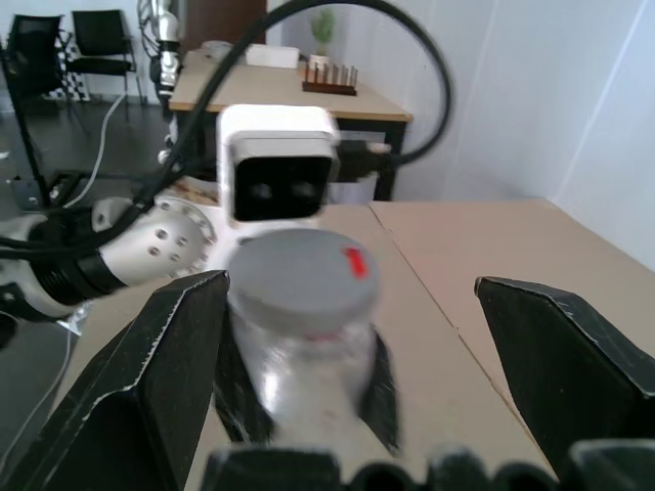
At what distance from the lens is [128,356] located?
6.1 cm

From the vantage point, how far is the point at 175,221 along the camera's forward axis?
0.246 meters

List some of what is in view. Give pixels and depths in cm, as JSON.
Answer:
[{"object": "lid", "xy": [301, 272], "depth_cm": 11.9}]

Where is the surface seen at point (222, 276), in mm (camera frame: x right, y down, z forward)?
(-23, 7, 94)

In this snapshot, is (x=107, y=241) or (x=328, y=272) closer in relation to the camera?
(x=328, y=272)

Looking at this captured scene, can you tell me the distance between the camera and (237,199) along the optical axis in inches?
6.43

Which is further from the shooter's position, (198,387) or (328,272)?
(328,272)

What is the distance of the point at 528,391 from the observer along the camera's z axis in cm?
8.0

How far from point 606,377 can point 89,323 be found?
0.448m

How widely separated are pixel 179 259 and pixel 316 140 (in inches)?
5.45

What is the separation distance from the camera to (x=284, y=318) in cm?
9.9

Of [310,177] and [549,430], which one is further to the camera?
[310,177]

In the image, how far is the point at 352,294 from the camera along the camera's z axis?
0.105 meters

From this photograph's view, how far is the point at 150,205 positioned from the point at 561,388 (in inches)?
7.26

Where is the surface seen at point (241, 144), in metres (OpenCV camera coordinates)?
(-0.031, -0.038, 0.151)

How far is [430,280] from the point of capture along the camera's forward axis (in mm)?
542

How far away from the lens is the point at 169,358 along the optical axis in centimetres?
6.5

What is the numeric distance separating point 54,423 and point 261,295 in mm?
56
